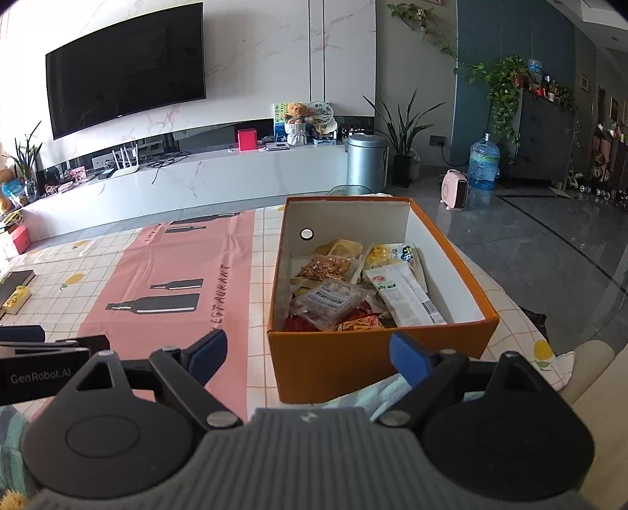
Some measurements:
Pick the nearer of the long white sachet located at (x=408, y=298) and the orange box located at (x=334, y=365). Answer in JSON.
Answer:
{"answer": "orange box"}
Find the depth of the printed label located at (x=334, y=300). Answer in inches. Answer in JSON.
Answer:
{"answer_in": 14.2}
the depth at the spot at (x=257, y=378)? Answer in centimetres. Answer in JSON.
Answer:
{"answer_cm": 32.4}
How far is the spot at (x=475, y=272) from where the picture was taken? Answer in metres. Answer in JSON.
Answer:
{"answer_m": 0.474}
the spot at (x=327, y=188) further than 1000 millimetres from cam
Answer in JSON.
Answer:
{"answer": true}
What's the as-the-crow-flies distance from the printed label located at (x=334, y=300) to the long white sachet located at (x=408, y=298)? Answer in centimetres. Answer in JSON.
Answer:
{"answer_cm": 9.5}
